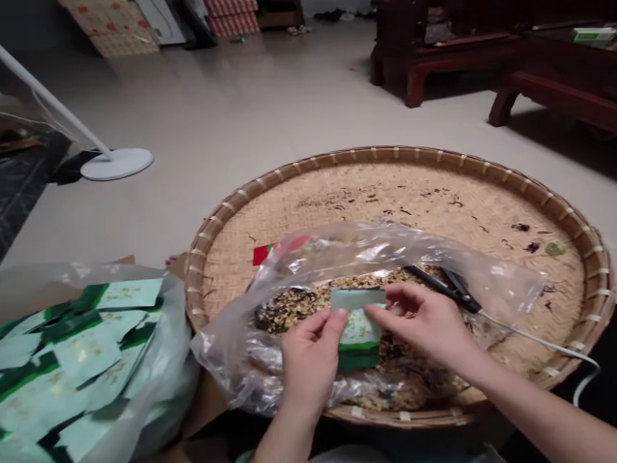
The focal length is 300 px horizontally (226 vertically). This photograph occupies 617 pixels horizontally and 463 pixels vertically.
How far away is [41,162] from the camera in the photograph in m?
1.82

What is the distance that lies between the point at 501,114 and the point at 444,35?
0.66 m

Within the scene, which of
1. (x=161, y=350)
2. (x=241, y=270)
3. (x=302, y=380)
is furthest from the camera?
(x=241, y=270)

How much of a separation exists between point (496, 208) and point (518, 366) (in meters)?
0.38

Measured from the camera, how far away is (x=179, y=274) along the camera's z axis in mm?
526

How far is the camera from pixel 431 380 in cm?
34.8

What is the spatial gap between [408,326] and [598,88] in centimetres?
154.8

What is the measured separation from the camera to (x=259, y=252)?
0.61 meters

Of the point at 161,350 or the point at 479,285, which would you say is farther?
the point at 479,285

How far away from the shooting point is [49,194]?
1.75 meters

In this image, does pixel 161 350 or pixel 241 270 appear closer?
pixel 161 350

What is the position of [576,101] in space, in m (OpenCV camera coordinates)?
(1.134, -0.728, 1.102)

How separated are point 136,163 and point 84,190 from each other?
32.3 cm

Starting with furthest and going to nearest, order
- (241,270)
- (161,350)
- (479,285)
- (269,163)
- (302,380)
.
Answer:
(269,163) > (241,270) > (479,285) > (161,350) > (302,380)

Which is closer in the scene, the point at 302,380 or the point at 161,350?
the point at 302,380

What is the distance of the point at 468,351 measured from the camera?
0.26 metres

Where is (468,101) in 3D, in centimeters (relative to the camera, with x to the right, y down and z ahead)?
(103.8, -111.5, 179.0)

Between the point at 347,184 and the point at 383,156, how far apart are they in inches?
5.00

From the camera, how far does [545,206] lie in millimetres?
511

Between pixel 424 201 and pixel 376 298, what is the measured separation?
0.39m

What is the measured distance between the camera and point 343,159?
28.81 inches

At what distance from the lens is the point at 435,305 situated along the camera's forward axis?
0.29 metres

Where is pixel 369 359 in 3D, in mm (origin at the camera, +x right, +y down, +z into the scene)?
(70, 188, 336)
